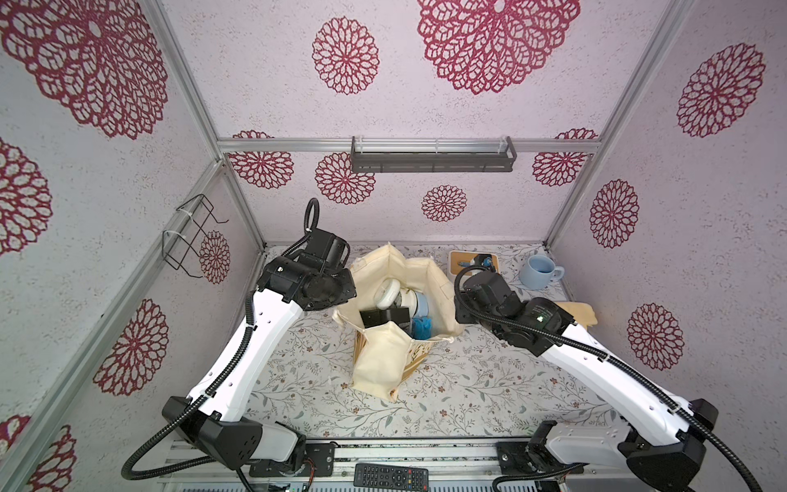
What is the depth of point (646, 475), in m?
0.444
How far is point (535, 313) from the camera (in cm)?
47.7
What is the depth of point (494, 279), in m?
0.506
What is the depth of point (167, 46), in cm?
73.7
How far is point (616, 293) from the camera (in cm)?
92.8
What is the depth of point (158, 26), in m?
0.708
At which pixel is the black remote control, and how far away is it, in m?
(410, 479), 0.719 m
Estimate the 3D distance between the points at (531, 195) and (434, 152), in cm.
42.8
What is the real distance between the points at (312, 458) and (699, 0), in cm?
137.6
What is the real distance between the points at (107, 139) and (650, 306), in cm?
130.8
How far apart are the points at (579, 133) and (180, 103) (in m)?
1.154
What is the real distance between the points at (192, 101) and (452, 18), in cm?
70.1
